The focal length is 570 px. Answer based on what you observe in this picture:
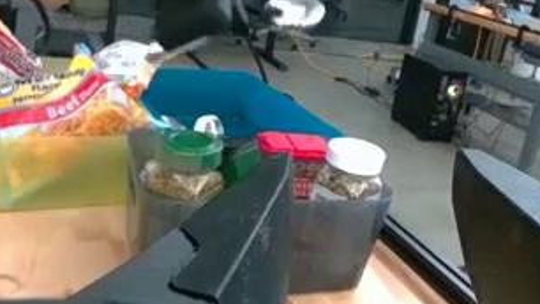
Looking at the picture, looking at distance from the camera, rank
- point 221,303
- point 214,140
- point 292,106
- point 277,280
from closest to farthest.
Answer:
point 221,303, point 277,280, point 214,140, point 292,106

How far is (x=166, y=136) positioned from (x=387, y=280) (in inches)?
8.62

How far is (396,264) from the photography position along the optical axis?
50.8cm

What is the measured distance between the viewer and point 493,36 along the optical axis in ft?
11.26

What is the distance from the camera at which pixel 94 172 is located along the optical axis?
0.51 metres

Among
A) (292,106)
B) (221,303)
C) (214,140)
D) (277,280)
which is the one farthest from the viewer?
(292,106)

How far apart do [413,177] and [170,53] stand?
2.71m

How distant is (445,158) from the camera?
133.61 inches

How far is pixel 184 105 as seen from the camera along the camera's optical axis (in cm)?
77.8

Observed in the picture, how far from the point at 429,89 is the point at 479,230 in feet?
11.77

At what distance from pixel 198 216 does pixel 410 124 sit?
3.74 metres

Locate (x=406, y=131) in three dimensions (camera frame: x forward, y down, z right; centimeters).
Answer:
(373.9, -13.5, 91.3)

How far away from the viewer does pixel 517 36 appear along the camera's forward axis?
122.15 inches

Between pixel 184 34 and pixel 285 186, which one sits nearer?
pixel 285 186

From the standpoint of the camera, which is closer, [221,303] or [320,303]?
[221,303]

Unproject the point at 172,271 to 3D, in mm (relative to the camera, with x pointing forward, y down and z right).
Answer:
(66, 13, -10)

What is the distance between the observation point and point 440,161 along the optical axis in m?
3.31

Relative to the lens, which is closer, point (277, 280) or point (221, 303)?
point (221, 303)

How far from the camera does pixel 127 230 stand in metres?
0.50

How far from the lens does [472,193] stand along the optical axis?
0.306 ft

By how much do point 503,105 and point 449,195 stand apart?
100.2 cm

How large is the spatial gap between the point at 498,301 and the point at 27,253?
1.396ft

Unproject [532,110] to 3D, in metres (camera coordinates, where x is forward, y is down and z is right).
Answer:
(3.372, -0.249, 1.619)
